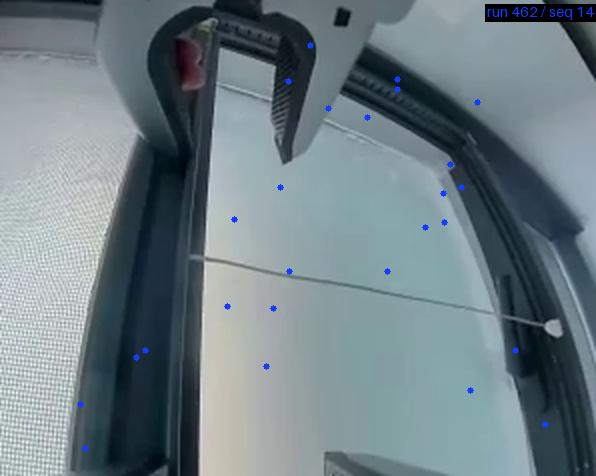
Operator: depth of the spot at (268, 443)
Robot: approximately 16.4 cm
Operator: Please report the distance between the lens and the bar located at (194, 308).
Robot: approximately 12.5 cm
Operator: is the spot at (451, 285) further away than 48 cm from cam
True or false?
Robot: false
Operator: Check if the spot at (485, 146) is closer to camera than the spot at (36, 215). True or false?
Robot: false
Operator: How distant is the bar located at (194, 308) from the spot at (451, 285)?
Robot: approximately 35.0 cm
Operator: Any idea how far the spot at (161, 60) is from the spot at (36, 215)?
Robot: approximately 15.6 cm
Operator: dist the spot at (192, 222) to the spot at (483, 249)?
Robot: approximately 46.2 cm
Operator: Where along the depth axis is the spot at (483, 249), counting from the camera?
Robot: approximately 45.7 cm
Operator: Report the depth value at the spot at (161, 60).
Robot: approximately 11.9 cm
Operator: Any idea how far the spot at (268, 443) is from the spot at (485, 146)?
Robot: approximately 65.5 cm
